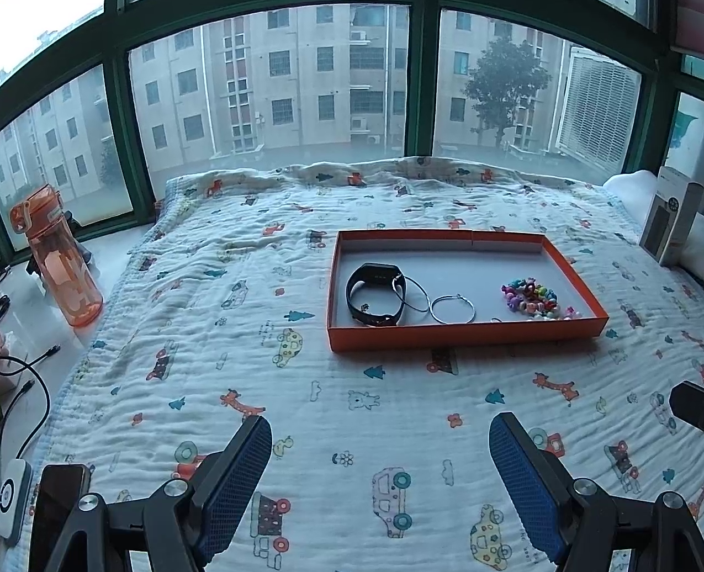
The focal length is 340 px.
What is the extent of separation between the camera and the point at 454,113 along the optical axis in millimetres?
617

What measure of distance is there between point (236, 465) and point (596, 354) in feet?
1.201

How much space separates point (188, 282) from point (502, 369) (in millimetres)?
391

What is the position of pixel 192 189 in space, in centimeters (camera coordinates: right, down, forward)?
(-31.9, -19.8, 60.8)

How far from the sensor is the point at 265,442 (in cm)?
10.2

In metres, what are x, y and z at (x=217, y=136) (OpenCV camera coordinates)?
(-0.280, -0.315, 0.617)

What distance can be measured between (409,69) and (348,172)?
24.4cm

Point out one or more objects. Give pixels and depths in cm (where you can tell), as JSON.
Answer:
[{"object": "black band", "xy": [376, 301]}, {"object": "orange tray", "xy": [467, 337], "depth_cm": 30.5}]

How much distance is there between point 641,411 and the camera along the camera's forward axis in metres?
0.225

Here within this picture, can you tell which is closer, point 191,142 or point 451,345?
point 451,345

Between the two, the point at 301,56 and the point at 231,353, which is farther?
the point at 301,56

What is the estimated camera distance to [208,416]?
26.3cm

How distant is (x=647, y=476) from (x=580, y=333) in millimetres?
171

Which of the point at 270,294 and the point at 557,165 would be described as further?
the point at 557,165

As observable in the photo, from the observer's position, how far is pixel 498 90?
583 mm

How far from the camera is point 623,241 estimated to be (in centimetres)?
49.7

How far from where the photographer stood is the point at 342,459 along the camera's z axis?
0.754 feet

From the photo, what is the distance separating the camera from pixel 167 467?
22.1 cm
